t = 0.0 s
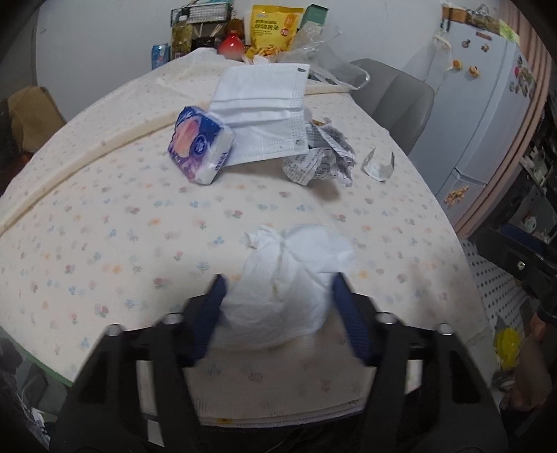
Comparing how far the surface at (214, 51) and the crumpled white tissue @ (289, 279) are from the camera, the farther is the surface at (214, 51).
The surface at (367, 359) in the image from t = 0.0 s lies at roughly 61 mm from the camera.
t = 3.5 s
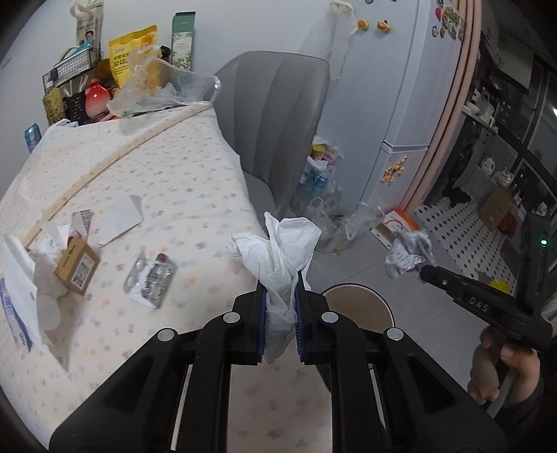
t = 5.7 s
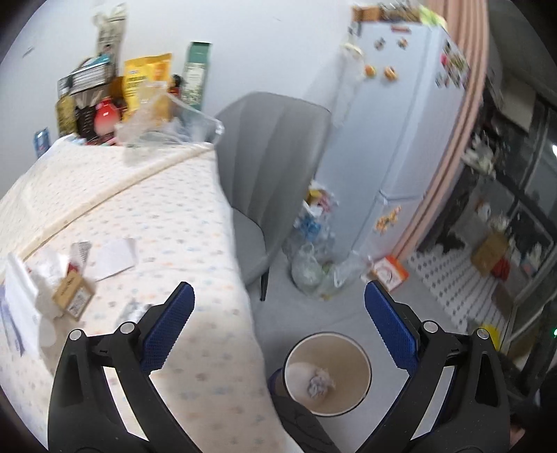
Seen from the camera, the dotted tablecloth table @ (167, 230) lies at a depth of 275 mm.
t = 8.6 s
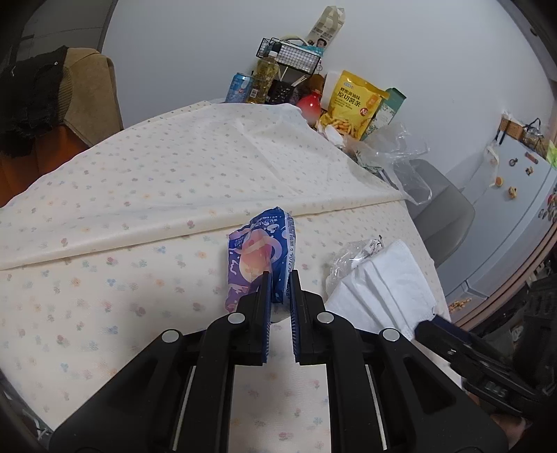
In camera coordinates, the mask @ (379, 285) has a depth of 176 mm.
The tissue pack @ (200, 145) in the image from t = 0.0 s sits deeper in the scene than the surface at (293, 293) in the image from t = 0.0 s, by 48 mm.
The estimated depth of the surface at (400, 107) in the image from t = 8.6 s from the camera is 837 mm.
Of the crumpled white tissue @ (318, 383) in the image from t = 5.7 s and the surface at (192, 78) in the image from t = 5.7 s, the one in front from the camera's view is the crumpled white tissue @ (318, 383) in the image from t = 5.7 s.
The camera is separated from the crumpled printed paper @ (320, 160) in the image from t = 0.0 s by 166 mm.
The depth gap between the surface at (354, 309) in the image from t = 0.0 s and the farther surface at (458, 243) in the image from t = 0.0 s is 108 mm.
